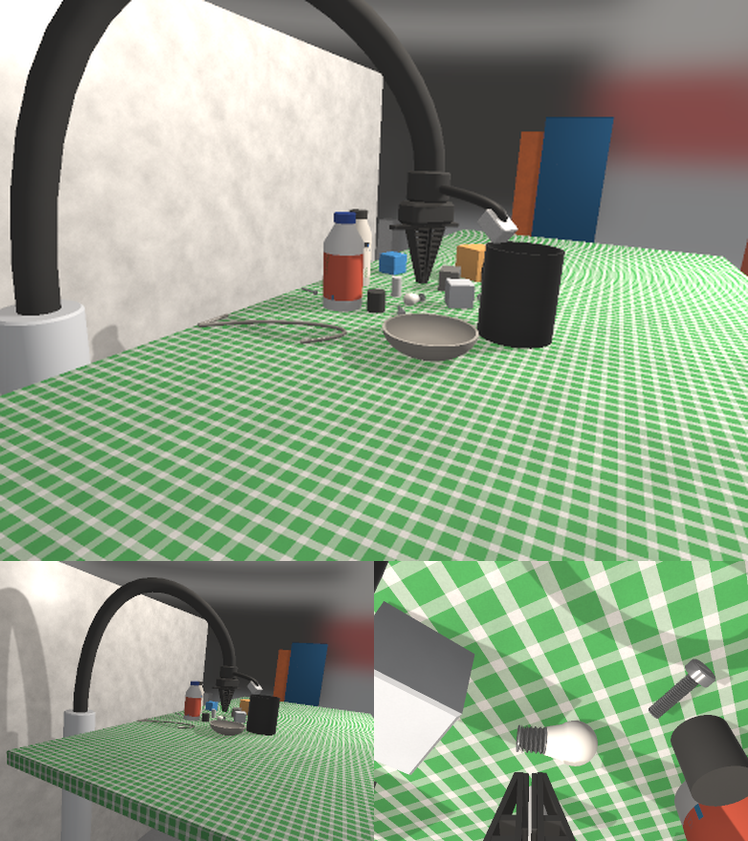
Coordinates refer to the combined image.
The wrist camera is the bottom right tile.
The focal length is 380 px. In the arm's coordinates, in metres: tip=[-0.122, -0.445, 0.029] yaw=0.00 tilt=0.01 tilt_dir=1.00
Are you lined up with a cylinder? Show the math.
Cylinder: at (713, 762)
Spot straight below the gripper: (530, 743)
Gap right in the image: about 0.070 m
Gap up in the image: about 0.003 m
Image right, in the arm's axes = (cos(yaw), sin(yaw)) = (cos(0.00), sin(0.00)) = (1.000, 0.000)
Image up, in the arm's axes = (-sin(yaw), cos(yaw)) = (0.000, 1.000)
Move = gap right * image right + gap up * image up = 0.070 * (1.000, 0.000) + 0.003 * (0.000, 1.000) = (0.070, 0.003) m
Target = tip + move = (-0.122, -0.445) + (0.070, 0.003) = (-0.052, -0.442) m
Length of the move = sqrt(0.070^2 + 0.003^2) = 0.070 m
Lined up (within 0.02 m)? 0.070 >= 0.02, so no
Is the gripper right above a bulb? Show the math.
Bulb: at (559, 742)
Spot straight below the gripper: (530, 743)
Gap right in the image: about 0.012 m
Gap up in the image: about 0.003 m
Image right, in the arm's axes = (cos(yaw), sin(yaw)) = (cos(0.00), sin(0.00)) = (1.000, 0.000)
Image up, in the arm's axes = (-sin(yaw), cos(yaw)) = (0.000, 1.000)
Move = gap right * image right + gap up * image up = 0.012 * (1.000, 0.000) + 0.003 * (0.000, 1.000) = (0.012, 0.003) m
Target = tip + move = (-0.122, -0.445) + (0.012, 0.003) = (-0.110, -0.442) m
Length of the move = sqrt(0.012^2 + 0.003^2) = 0.012 m
Lined up (within 0.02 m)? 0.012 < 0.02, so yes
